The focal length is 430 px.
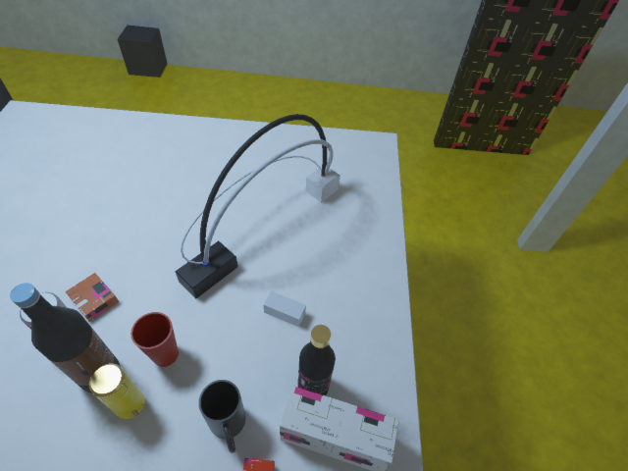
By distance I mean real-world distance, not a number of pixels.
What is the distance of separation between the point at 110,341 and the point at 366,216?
2.107ft

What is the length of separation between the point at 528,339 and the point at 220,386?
1518 mm

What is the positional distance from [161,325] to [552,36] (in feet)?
6.90

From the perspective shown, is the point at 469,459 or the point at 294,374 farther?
the point at 469,459

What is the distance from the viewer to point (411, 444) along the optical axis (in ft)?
2.51

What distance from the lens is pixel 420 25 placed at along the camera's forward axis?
8.304ft

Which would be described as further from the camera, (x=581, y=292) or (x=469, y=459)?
(x=581, y=292)

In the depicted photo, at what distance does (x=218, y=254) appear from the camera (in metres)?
0.94

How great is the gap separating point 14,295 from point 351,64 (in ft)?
8.46

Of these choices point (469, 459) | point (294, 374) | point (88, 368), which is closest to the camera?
point (88, 368)

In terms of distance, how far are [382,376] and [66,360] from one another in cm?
55.3

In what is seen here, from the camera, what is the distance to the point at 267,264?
98.5 cm

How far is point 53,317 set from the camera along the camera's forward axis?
2.057ft

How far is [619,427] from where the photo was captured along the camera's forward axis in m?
1.60

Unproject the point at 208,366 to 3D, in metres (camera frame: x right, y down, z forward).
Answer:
(-0.205, 0.254, 0.834)

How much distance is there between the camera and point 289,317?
0.88 m

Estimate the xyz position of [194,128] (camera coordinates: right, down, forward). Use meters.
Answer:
(-0.351, -0.317, 1.266)

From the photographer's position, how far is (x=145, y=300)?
0.91 metres

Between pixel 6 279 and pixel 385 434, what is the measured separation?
2.772ft

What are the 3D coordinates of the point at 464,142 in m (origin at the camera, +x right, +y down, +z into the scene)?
(0.869, -0.535, 2.476)

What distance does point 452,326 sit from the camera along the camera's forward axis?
1.82 m

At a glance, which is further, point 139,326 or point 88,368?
point 139,326

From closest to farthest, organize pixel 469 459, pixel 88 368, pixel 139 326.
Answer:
pixel 88 368, pixel 139 326, pixel 469 459
